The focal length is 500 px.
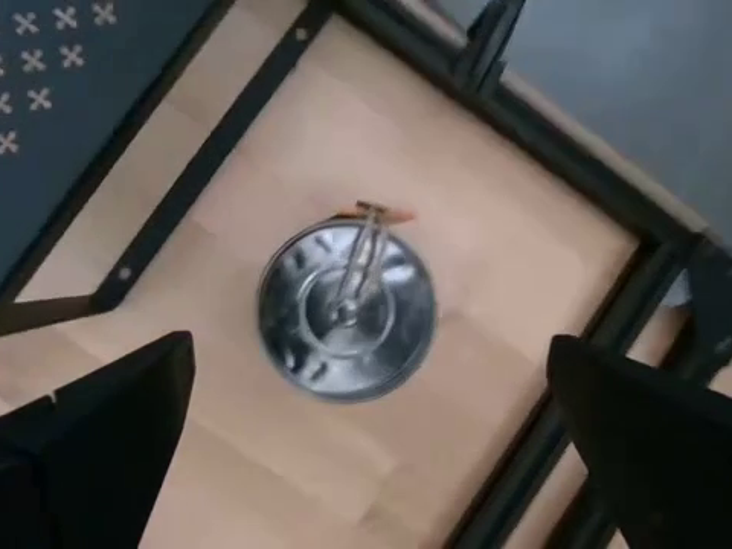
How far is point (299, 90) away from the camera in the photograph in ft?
0.95

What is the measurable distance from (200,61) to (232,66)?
1.8 cm

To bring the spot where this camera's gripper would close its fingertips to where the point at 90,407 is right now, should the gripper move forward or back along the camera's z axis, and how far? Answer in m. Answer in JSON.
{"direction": "back", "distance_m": 0.042}

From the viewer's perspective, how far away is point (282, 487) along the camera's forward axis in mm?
289

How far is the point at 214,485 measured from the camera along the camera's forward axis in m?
0.28

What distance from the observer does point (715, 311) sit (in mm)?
312

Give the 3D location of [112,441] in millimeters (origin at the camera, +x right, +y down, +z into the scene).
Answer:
(-38, 25, 71)

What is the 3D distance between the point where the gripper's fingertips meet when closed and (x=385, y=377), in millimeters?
104

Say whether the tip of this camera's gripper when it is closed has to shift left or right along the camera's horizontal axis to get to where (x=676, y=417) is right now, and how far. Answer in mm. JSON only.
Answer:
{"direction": "right", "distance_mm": 43}

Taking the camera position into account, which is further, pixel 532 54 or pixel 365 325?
pixel 532 54

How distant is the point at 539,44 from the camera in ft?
1.02

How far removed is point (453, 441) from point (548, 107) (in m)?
0.21

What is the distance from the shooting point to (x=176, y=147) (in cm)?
27.7

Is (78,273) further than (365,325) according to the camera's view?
Yes

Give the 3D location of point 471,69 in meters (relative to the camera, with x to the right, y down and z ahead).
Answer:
(0.058, -0.114, 0.278)

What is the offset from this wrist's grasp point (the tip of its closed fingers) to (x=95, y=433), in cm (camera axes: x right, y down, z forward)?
(-4.1, 0.4, -4.3)

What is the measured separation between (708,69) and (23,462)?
1.355ft

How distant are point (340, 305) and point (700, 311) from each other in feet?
0.77

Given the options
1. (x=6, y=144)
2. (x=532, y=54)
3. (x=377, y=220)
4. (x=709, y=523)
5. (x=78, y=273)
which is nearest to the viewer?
(x=709, y=523)

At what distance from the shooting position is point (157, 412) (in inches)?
3.37

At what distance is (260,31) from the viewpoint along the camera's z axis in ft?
0.93

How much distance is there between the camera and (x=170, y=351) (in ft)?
0.30

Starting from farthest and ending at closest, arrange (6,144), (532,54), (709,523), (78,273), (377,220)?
(532,54)
(78,273)
(377,220)
(6,144)
(709,523)

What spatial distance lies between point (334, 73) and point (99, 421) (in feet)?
0.87

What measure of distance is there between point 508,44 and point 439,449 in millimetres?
250

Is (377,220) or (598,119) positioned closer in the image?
(377,220)

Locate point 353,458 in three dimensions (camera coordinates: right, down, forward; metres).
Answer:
(-0.008, 0.110, 0.297)
